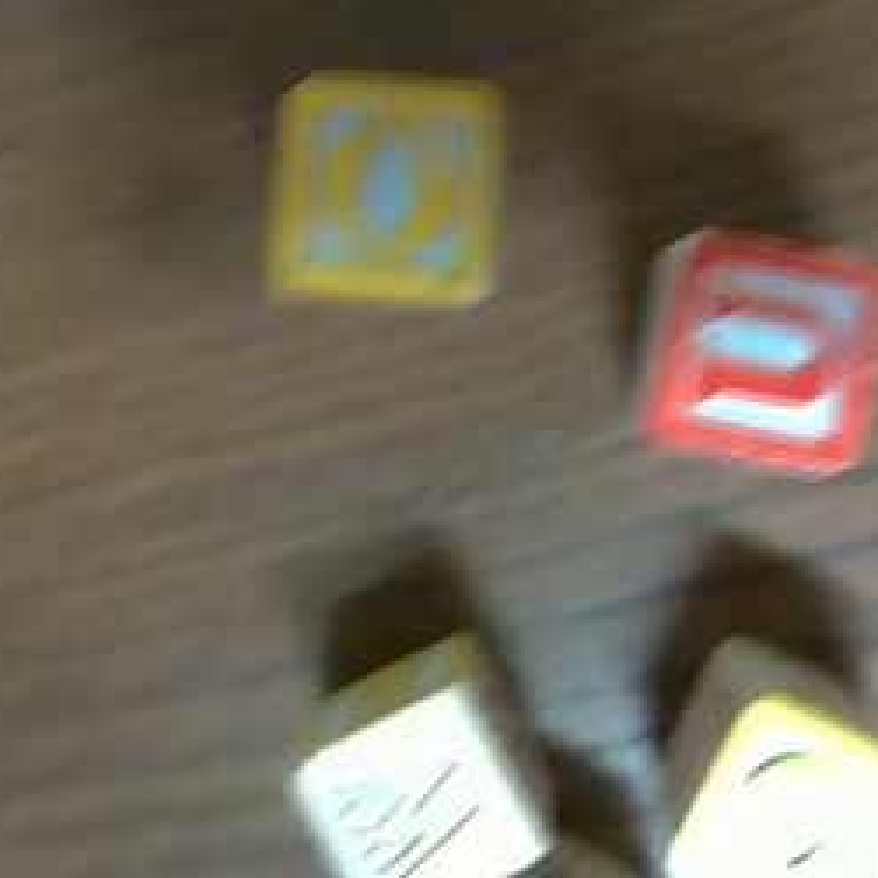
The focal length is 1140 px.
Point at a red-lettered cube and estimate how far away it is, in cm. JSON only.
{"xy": [774, 313], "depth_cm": 16.3}
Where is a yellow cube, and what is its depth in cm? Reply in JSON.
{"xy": [393, 141], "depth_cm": 16.5}
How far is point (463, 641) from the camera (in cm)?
19.5
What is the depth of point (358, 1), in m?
0.194
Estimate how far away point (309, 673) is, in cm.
20.3
